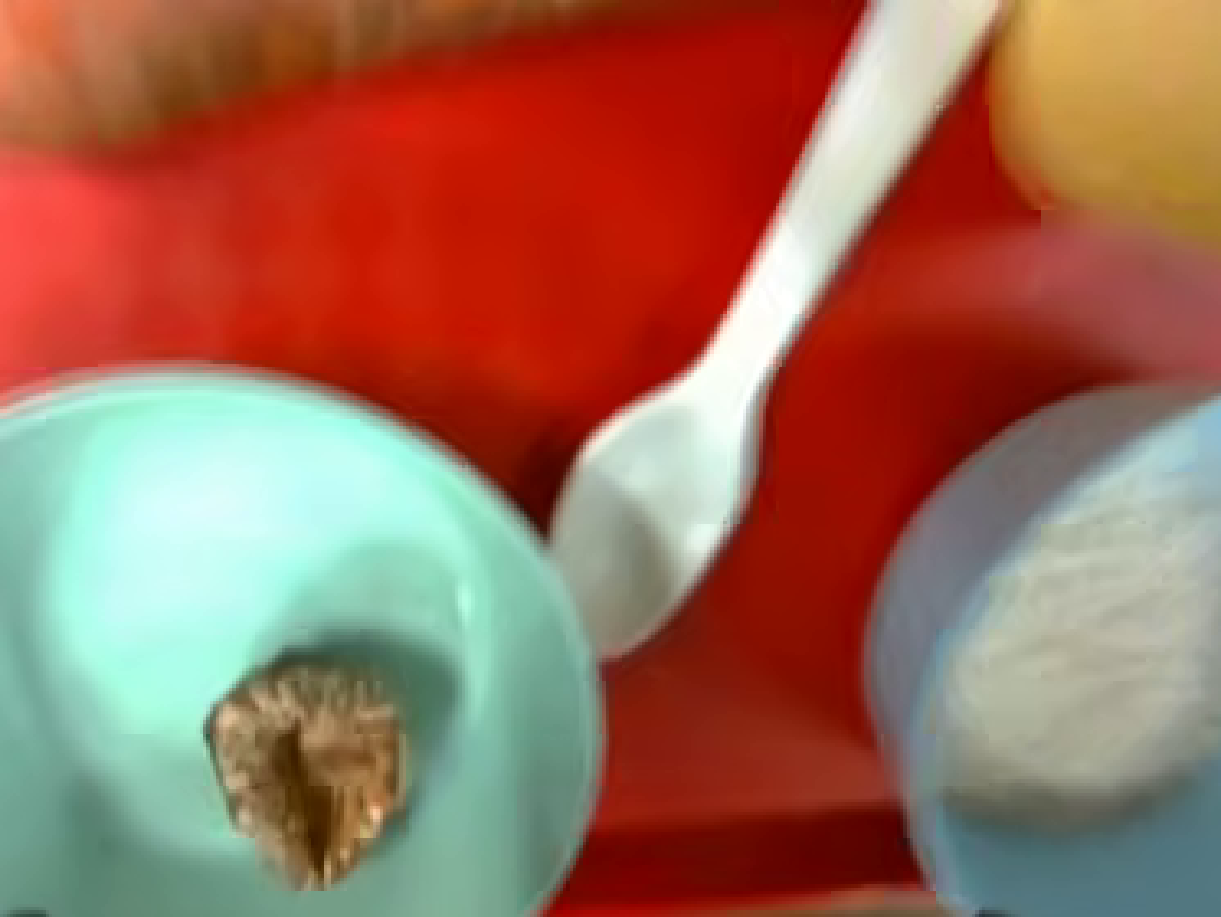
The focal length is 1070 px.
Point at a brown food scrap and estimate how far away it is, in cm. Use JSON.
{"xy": [302, 731], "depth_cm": 18.7}
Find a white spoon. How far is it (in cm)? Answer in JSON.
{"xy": [666, 463], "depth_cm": 19.4}
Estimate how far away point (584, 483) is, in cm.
19.4
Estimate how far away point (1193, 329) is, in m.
0.207
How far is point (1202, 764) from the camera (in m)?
0.231
